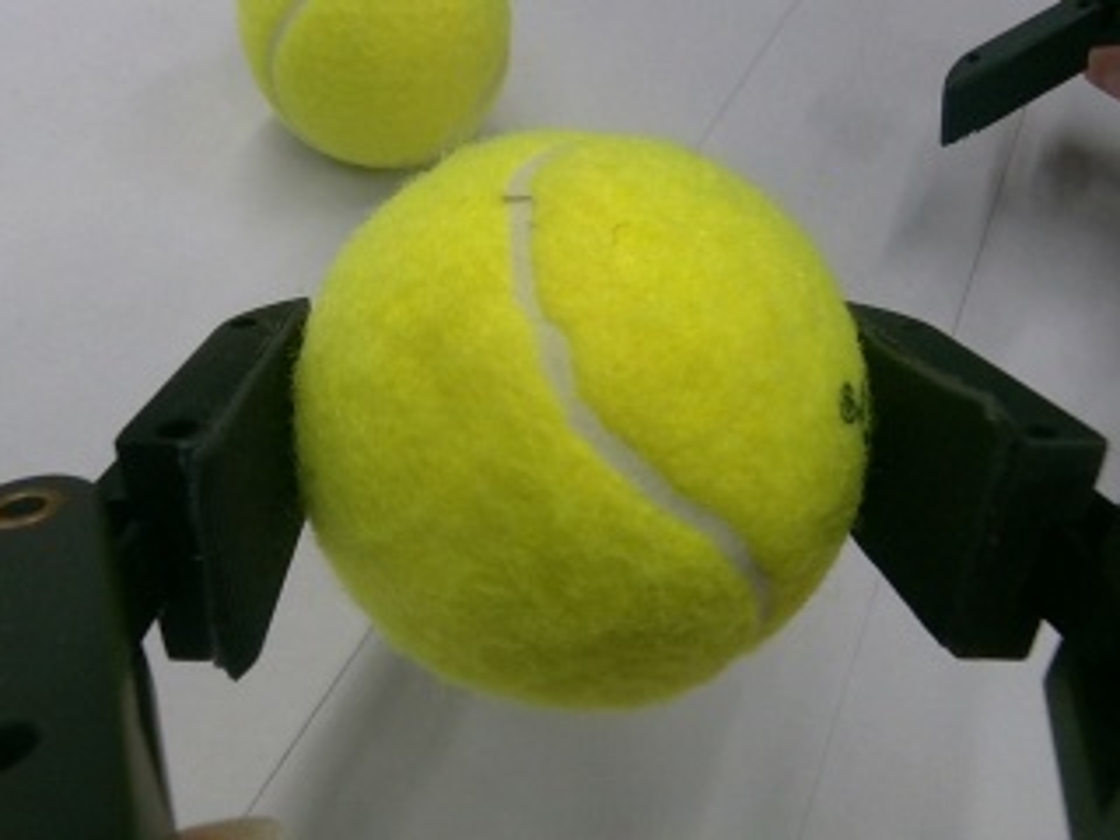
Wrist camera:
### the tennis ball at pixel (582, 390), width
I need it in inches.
2.6 in

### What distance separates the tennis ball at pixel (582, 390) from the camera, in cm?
7.3 cm

